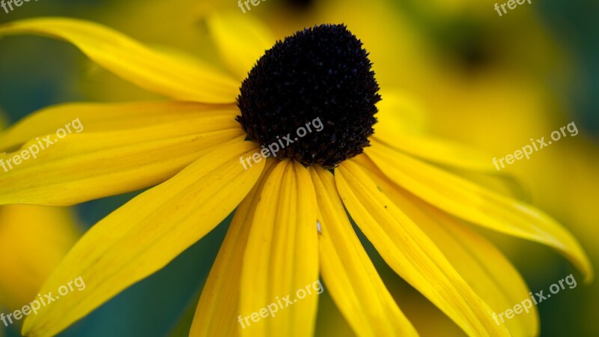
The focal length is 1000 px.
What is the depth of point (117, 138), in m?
0.107
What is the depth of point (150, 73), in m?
0.115
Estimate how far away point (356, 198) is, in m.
0.108
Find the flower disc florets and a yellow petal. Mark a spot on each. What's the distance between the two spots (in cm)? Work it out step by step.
Flower disc florets: pixel (311, 96), depth ≈ 10.7 cm
Yellow petal: pixel (478, 204), depth ≈ 11.7 cm
Gap in the image plane ≈ 2.3 cm
Depth gap = 11.7 − 10.7 = 1.0 cm
Straight-line distance = √(gap in the image plane² + depth gap²) = √(2.3² + 1.0²) = 2.5 cm
